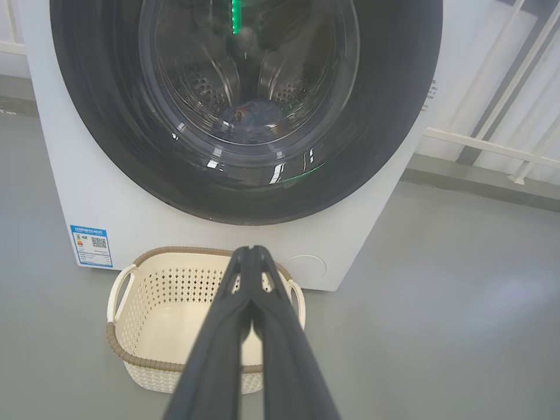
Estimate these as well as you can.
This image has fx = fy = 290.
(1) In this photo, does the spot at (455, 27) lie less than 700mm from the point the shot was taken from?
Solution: Yep
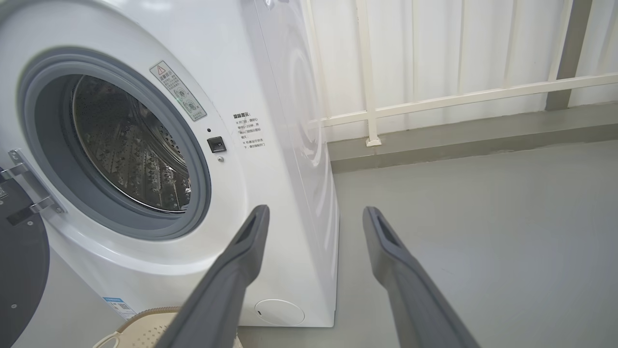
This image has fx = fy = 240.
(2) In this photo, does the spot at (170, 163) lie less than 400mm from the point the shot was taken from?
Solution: Nope
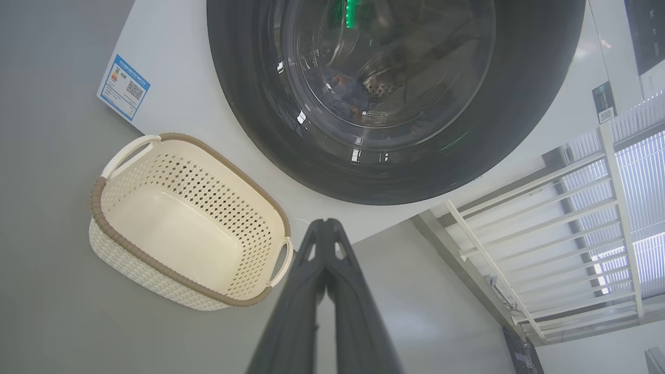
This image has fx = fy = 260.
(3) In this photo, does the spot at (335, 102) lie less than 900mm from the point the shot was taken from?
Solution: Yep
